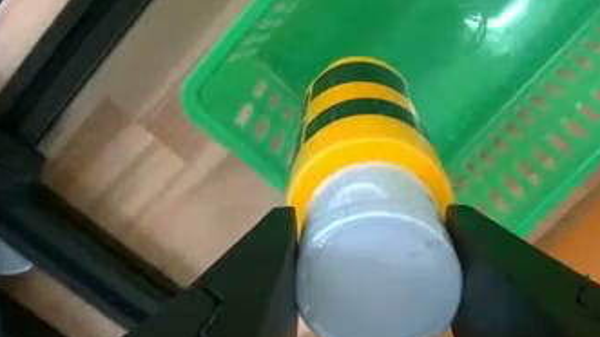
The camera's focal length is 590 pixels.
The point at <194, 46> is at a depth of 22.6 cm.
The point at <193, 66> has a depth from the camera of 22.8 cm.
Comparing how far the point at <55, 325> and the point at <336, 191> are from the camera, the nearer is the point at <336, 191>.
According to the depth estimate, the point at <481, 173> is 21.6 cm from the camera.
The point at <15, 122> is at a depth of 21.8 cm.
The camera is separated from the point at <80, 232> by 24.0 cm.
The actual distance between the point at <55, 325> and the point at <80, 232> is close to 5.6 cm.
